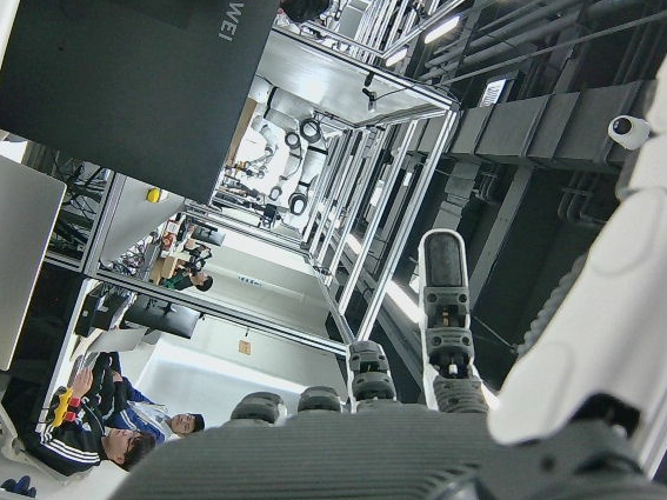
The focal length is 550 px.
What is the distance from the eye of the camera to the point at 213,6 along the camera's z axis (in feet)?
2.331

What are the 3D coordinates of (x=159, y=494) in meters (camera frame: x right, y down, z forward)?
(-0.030, 0.042, 0.093)

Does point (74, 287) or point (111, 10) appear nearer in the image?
point (111, 10)

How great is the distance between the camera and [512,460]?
0.280ft

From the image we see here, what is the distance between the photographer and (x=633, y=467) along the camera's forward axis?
7.7cm

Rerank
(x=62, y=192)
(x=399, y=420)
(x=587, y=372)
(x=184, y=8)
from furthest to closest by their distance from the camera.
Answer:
(x=62, y=192)
(x=184, y=8)
(x=399, y=420)
(x=587, y=372)

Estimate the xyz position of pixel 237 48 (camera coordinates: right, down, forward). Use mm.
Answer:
(-128, -267, 721)

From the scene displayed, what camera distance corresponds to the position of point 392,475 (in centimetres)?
9.4

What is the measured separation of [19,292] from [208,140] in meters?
0.400

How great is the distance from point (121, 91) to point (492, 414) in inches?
29.37

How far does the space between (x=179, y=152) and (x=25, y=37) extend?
0.249 metres

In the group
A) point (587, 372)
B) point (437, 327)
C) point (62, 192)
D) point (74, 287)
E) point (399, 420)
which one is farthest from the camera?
point (74, 287)

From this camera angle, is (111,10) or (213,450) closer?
(213,450)

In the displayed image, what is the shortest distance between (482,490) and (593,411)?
2.1 cm

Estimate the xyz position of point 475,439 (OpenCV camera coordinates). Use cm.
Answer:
(2.5, 3.4, 9.8)

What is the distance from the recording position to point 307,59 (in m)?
2.418

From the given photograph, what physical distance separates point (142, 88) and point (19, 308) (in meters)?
0.406

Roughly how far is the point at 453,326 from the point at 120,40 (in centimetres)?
68.4

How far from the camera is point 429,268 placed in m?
0.210

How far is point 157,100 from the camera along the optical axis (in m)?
0.729

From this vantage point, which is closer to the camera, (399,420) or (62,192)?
(399,420)

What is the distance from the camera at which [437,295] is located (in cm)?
20.3

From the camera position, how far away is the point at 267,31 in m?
0.723
